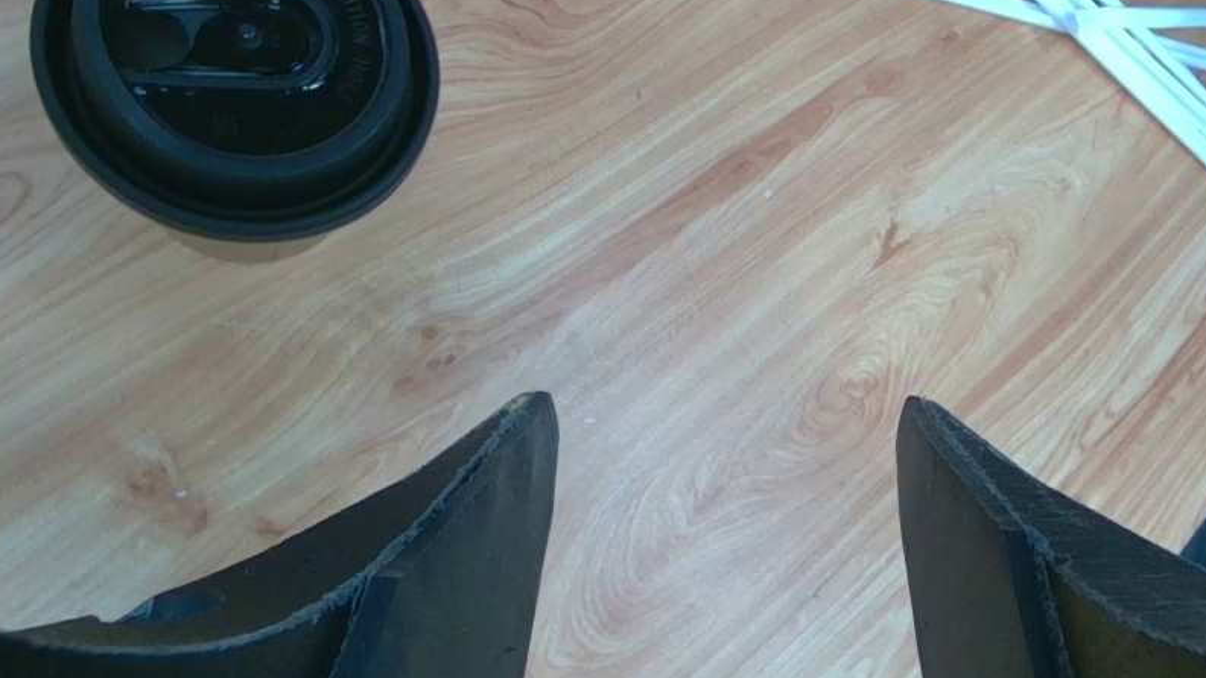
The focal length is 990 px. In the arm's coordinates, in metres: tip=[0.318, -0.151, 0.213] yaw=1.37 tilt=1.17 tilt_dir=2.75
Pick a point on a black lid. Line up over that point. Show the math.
Black lid: pixel (227, 29)
Going straight down, the gripper lands at: (482, 499)
Offset right in the picture ≈ -0.084 m
Offset up in the picture ≈ 0.098 m
Picture right, in the arm's axes = (cos(yaw), sin(yaw)) = (cos(1.37), sin(1.37)) = (0.199, 0.980)
Picture up, in the arm's axes = (-sin(yaw), cos(yaw)) = (-0.980, 0.199)
Move = offset right × picture right + offset up × picture up = -0.084 × (0.199, 0.980) + 0.098 × (-0.980, 0.199) = (-0.113, -0.063) m
New position = tip + move = (0.318, -0.151) + (-0.113, -0.063) = (0.205, -0.214) m
Distance to move = √((-0.113)² + (-0.063)²) = 0.129 m
Lined up to begin with (within 0.02 m)? 0.129 ≥ 0.02, so no
